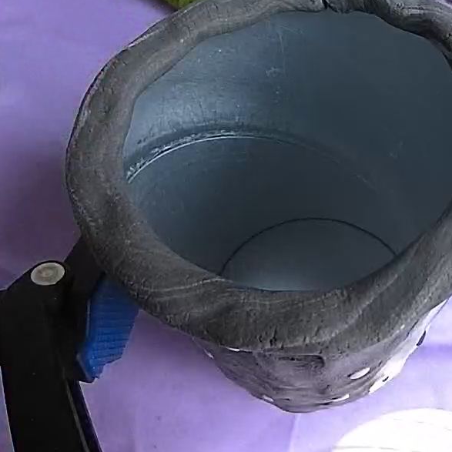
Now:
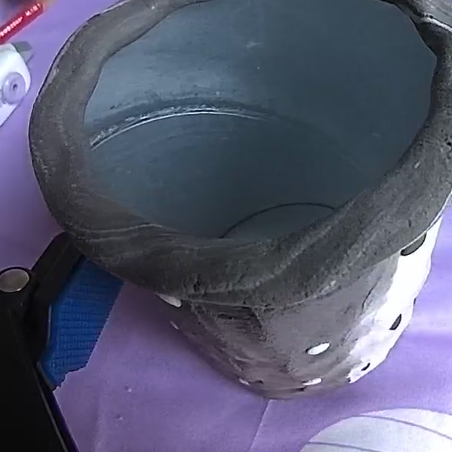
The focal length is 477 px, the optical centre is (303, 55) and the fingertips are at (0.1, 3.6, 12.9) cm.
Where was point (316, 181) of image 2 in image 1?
[327, 197]
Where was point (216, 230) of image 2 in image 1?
[229, 249]
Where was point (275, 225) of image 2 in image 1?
[294, 247]
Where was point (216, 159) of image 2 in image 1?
[232, 181]
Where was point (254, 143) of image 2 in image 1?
[269, 164]
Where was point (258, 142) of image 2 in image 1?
[272, 163]
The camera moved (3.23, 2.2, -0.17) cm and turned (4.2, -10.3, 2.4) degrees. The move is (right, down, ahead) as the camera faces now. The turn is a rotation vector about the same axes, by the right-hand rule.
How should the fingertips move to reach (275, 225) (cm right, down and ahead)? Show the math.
Match in image 1: (294, 247)
Lens distortion: significant, but it mostly cancels in the depth
Corrected for the turn = (294, 247) rotated by (-4.2, 10.3, -2.4) degrees = (391, 291)
Shift in x = 391 - 275 = 116 px
Pixels from centre = 391 - 303 = 88 px
Depth = (focal length * move right - pixels from centre * move ahead) / shift = (477 * 3.23 - 88 * (-0.17)) / 116 = (1540.71 - (-14.96)) / 116 = 1555.67 / 116 = 13.4 cm
Right of the camera ~ -0.8 cm
Down from the camera ~ 5.0 cm
From the fingertips = (right, down, depth) - fingertips = (-0.8, 5.0, 13.4) - (0.1, 3.6, 12.9) = (-0.9, 1.4, 0.5) cm
If I closed now, would that point be between the fingertips? maybe
